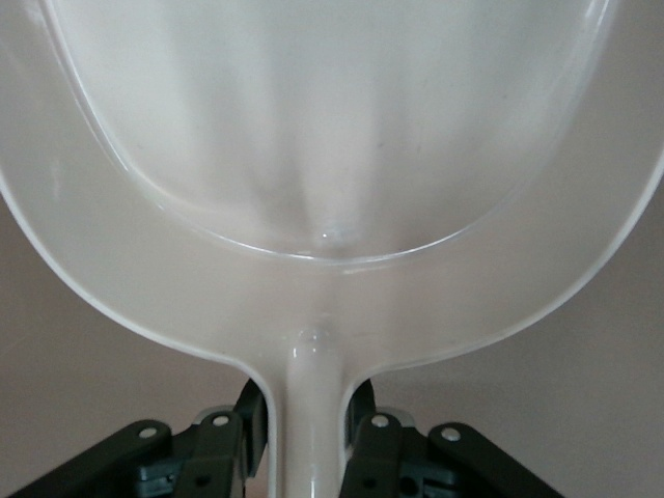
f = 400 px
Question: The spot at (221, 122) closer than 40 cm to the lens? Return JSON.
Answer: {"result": true}

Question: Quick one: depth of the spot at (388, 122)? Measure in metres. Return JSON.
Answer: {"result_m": 0.165}

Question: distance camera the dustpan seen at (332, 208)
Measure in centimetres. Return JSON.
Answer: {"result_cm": 17.7}

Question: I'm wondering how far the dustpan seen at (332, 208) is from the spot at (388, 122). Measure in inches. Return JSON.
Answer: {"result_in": 1.7}

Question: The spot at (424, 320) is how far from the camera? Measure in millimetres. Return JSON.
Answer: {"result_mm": 154}

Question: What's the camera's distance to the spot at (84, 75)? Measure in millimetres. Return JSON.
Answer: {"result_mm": 155}

